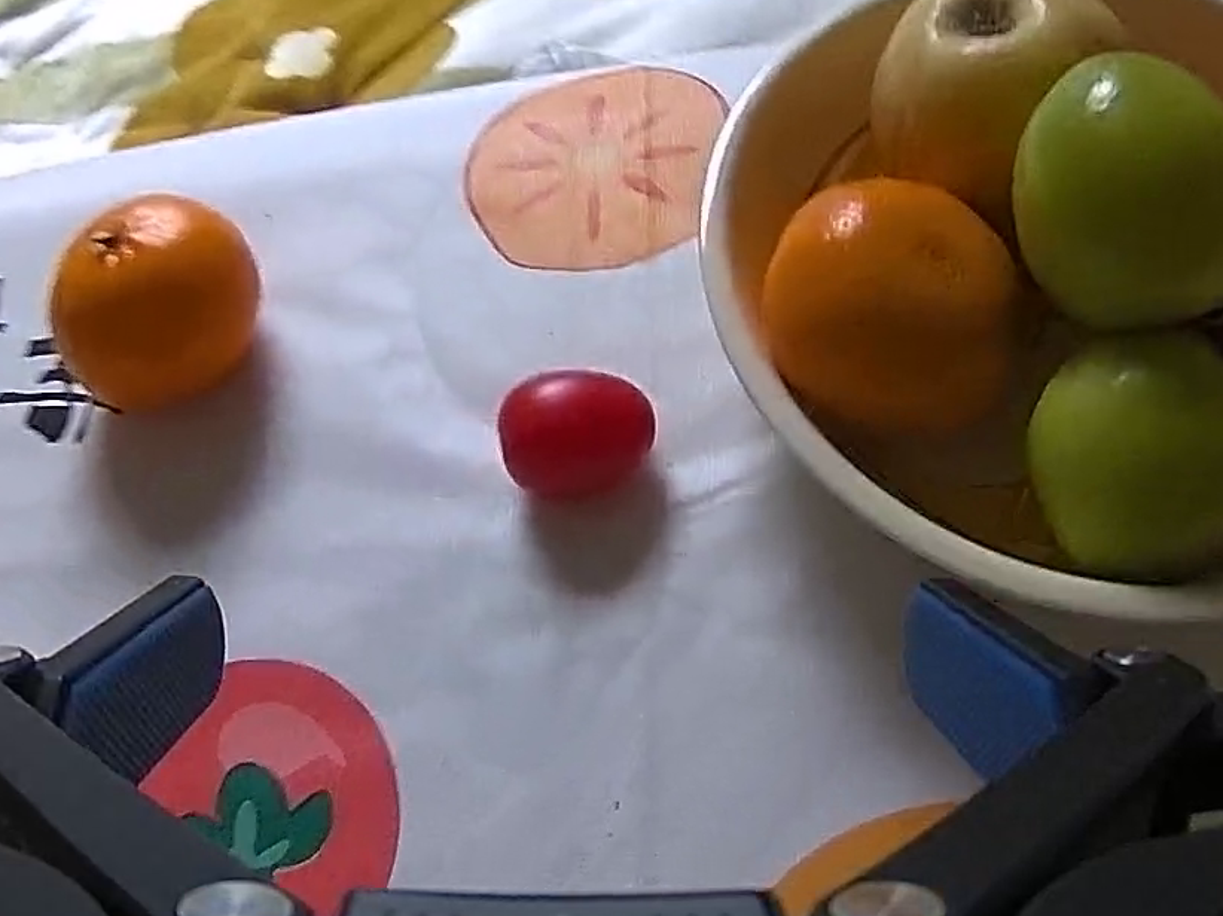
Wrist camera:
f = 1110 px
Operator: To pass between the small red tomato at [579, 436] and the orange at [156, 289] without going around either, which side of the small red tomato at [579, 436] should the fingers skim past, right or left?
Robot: left
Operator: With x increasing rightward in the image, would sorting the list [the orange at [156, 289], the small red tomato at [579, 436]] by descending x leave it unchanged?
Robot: no
